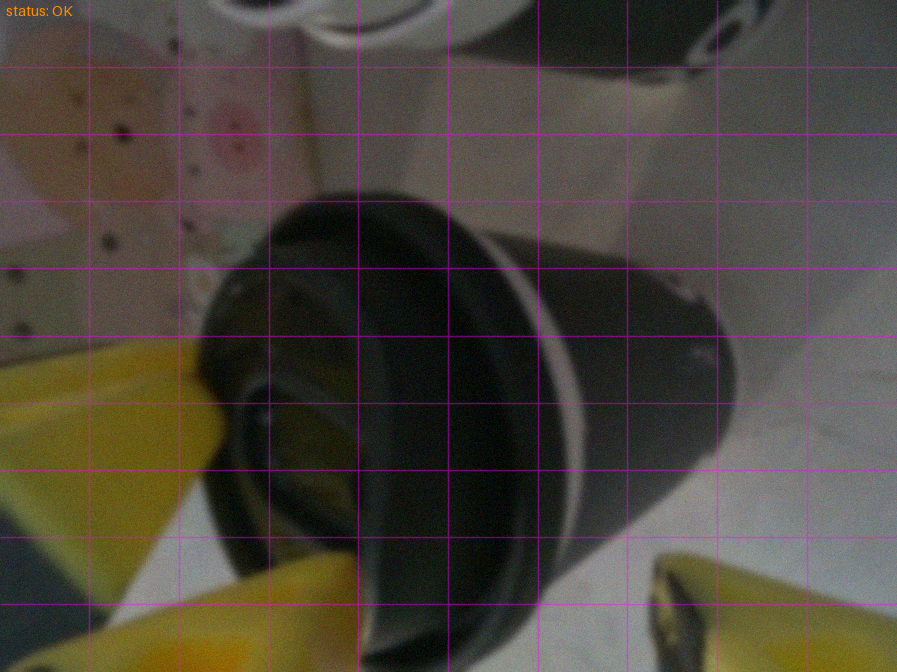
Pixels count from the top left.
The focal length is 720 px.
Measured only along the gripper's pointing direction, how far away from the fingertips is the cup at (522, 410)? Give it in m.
Around 0.019 m to go.
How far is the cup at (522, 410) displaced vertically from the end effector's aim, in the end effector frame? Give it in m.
0.016 m up.
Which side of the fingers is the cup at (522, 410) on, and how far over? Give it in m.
Approximately 0.003 m to the right.
